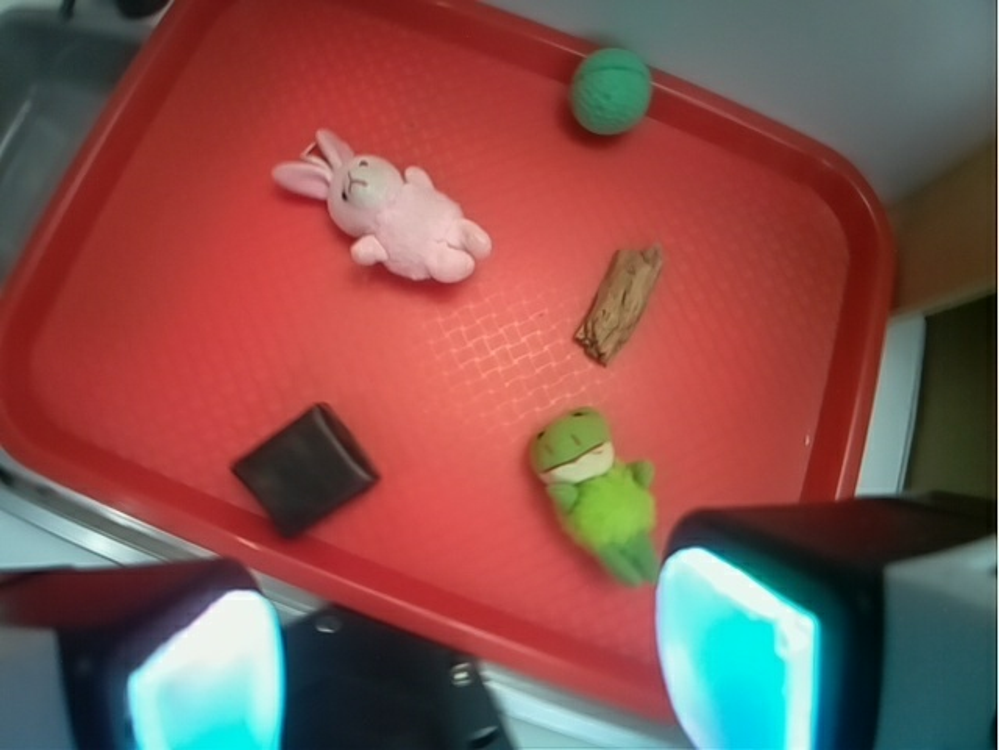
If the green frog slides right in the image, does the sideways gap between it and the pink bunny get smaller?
no
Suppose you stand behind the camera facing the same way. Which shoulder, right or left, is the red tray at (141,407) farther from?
right
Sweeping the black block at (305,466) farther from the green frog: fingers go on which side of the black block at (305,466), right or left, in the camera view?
right
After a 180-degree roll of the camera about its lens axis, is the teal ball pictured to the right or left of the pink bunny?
left
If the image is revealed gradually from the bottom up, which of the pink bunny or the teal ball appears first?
the pink bunny
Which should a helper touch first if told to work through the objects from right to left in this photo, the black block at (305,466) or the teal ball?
the teal ball
